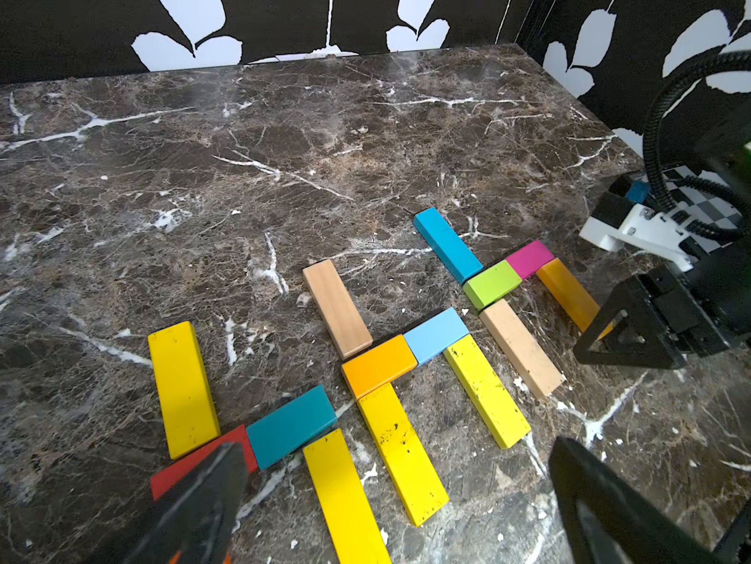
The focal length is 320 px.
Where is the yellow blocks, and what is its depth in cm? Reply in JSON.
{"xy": [401, 449], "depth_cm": 24.1}
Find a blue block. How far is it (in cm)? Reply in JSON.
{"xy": [446, 244], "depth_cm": 34.8}
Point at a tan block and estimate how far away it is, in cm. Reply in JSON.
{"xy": [336, 312], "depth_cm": 28.5}
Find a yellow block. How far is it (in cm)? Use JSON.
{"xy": [183, 386], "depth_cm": 23.4}
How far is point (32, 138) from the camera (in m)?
0.332
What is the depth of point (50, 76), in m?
0.403
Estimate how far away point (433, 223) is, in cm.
36.0
